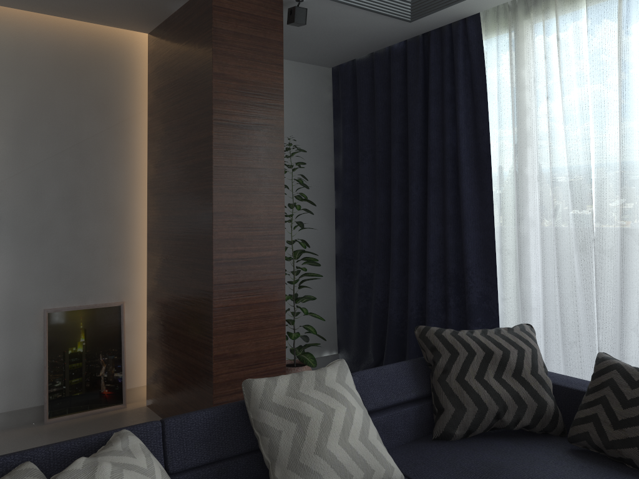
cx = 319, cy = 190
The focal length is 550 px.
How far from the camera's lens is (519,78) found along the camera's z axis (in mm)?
3364

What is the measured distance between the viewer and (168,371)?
3403 millimetres

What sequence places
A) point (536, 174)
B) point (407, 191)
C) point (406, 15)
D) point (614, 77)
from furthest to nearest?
point (407, 191) > point (406, 15) > point (536, 174) > point (614, 77)

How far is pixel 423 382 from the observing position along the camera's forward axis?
8.11 ft

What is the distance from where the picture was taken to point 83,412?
354 centimetres

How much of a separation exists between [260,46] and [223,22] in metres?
0.25

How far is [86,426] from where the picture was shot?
335 cm

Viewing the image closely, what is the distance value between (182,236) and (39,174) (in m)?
1.07

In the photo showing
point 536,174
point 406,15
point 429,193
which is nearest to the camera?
point 536,174

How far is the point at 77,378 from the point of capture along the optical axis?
3.54m

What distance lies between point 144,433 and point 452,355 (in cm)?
134

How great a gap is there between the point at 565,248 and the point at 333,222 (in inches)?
80.5

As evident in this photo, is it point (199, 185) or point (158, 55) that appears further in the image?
point (158, 55)

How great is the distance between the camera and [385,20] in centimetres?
364

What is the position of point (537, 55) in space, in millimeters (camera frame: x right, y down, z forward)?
(1301, -803, 3287)

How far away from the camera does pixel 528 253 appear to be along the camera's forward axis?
3312 millimetres

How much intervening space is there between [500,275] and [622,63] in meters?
1.41

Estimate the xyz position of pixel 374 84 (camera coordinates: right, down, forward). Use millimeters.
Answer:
(432, -829, 4314)

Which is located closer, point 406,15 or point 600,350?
point 600,350

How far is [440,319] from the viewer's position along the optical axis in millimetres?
3787

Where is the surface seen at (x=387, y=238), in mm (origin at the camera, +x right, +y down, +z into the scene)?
(520, 371, 4237)

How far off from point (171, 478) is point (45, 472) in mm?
375

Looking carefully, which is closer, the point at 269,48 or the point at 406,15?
the point at 269,48
